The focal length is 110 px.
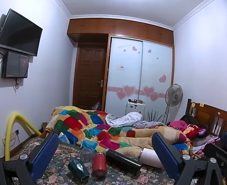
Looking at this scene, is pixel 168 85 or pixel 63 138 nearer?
pixel 63 138

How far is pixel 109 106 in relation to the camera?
2.446 m

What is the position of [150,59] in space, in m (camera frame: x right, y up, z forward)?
(0.827, 0.744, 2.347)

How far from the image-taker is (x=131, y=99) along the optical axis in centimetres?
224.0

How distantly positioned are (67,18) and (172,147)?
115.32 inches

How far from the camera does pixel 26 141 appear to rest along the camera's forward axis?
113.4 cm

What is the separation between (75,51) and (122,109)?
2073mm

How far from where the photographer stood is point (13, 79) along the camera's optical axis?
0.936 metres

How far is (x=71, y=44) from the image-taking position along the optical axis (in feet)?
8.686

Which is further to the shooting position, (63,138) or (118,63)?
(118,63)

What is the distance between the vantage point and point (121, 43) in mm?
2330

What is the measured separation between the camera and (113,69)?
7.817 feet

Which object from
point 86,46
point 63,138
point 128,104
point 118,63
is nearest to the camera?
point 63,138

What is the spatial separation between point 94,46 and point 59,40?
112.5 cm

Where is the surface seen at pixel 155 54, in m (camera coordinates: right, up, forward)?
(0.950, 0.870, 2.334)

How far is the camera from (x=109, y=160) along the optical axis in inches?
19.08

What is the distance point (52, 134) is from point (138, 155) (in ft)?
2.415
